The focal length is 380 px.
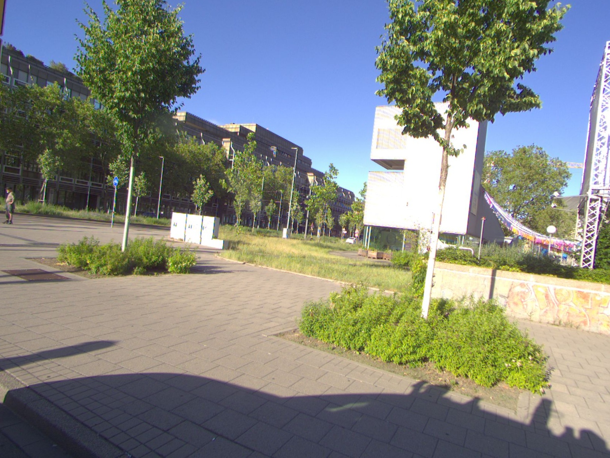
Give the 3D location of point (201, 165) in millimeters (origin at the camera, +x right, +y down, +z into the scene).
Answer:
(-20189, -11952, 75712)

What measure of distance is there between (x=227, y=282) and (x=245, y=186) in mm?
17903

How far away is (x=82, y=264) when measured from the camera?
26.4ft

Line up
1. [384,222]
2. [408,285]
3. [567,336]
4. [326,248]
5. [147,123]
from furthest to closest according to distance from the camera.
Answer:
[384,222] > [326,248] > [408,285] > [147,123] > [567,336]

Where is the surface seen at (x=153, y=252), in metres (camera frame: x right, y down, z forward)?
(-3.42, 0.53, 8.75)

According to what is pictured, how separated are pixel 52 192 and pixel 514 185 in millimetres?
82648

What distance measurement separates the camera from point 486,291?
318 inches

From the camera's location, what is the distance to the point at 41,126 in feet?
172

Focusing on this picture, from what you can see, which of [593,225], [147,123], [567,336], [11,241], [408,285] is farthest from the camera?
[593,225]

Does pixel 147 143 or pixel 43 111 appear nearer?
pixel 147 143

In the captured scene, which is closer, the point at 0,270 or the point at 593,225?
the point at 0,270

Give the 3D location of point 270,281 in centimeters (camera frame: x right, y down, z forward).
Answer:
(-82, 121, 903)

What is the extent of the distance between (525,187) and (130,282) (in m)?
70.1

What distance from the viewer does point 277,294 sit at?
7.54 meters

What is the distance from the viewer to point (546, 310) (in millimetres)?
7444

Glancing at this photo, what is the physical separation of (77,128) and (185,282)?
5848cm

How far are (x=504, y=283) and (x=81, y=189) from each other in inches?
2866

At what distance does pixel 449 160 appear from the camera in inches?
205

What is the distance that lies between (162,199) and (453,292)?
80.2 meters

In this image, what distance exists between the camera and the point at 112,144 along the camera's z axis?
6199 centimetres

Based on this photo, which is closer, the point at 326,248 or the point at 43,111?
the point at 326,248

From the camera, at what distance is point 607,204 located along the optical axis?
14210 millimetres

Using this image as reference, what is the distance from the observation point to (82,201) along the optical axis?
71768 millimetres
